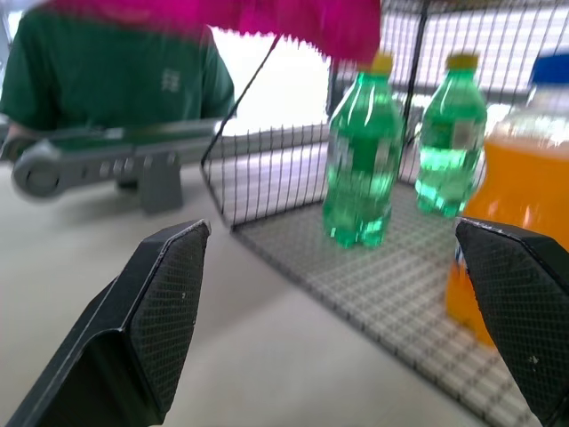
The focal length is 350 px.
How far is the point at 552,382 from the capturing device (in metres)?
0.065

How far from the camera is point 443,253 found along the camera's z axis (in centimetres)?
30.1

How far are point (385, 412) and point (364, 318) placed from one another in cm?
6.6

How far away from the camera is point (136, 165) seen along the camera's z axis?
33.0 centimetres

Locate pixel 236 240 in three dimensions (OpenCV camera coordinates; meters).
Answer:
(-0.039, 0.025, 0.316)

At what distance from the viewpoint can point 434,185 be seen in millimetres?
363

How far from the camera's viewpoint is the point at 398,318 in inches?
8.79

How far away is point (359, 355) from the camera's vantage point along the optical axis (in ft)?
0.632

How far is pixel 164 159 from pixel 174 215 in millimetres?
58

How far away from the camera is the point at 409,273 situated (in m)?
0.271

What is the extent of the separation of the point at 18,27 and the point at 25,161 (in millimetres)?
609

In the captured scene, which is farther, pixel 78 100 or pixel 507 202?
pixel 78 100

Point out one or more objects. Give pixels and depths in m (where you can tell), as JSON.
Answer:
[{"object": "cage stand green bottles", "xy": [361, 159], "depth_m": 0.279}, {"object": "green shirt", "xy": [116, 81]}]

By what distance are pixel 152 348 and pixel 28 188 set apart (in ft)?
0.931

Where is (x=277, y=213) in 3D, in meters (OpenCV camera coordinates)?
(-0.003, 0.000, 0.370)

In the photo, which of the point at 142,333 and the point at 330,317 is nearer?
the point at 142,333

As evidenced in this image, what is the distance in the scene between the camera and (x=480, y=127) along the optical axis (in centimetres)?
34.4

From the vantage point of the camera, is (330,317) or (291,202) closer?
(330,317)
